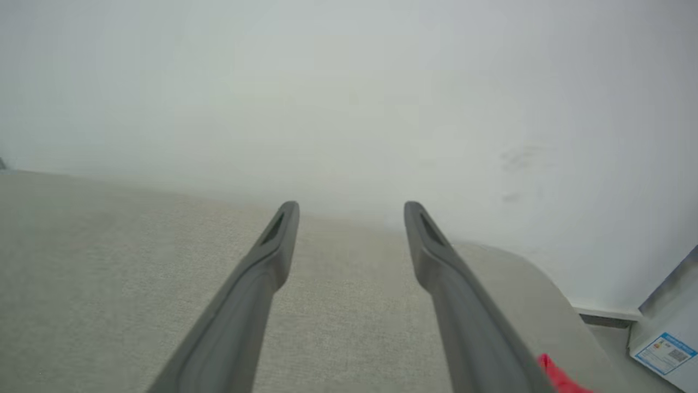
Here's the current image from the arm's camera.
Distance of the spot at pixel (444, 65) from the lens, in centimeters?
49.4 centimeters
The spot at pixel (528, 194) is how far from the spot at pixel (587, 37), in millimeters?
312 millimeters
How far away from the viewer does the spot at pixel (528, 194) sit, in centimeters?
59.0 centimeters
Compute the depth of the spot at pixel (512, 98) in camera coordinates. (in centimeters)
50.6 centimeters
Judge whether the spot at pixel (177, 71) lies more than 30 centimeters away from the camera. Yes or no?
yes
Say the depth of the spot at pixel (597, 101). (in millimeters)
490 millimeters
